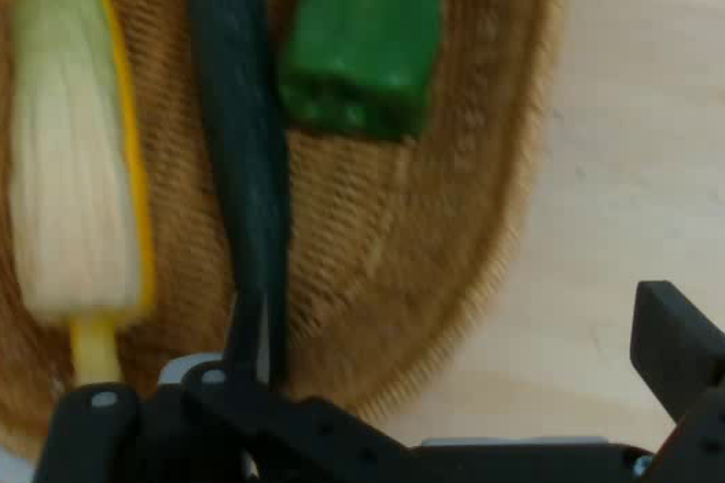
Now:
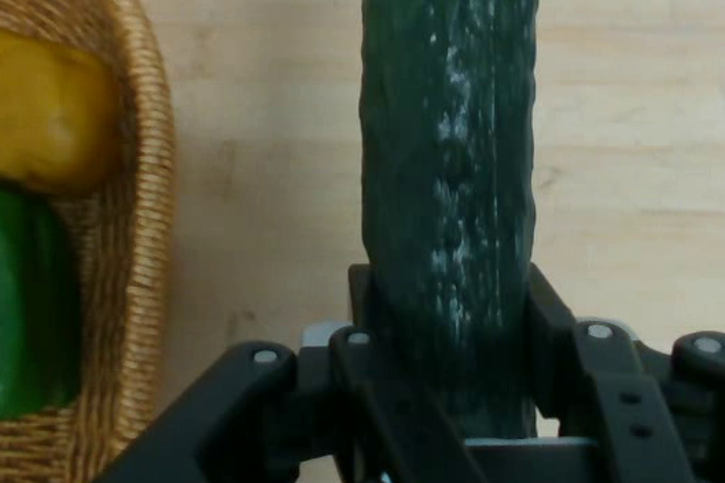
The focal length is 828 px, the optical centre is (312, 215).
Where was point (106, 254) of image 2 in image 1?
[450, 37]
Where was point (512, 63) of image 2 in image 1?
out of view
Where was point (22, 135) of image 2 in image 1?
out of view
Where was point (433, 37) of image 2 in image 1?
out of view
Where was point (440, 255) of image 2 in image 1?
out of view
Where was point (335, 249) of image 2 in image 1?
[634, 71]
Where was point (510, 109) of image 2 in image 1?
out of view
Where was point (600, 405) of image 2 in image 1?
on the gripper
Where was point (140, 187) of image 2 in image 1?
out of view
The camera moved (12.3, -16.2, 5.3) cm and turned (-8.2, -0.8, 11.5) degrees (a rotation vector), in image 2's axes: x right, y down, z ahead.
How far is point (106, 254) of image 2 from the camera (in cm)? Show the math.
Match in image 1: (450, 37)
Lens distortion: small
Without the rotation = (450, 37) rotated by (8.2, 0.8, -11.5) degrees = (416, -118)
Disparity in y = -118 - 254 = -372 px
Pixels from centre = -118 - 215 = -333 px
Depth = (focal length × move down - pixels from centre × move ahead) / disparity = (828 × (-16.2) - (-333) × 5.3) / (-372) = (-13413.6 - (-1764.9)) / (-372) = -11648.7 / (-372) = 31.3 cm
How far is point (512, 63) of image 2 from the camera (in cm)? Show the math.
Match in image 1: out of view, so can't triangulate
Estimated depth ≈ 16.1 cm
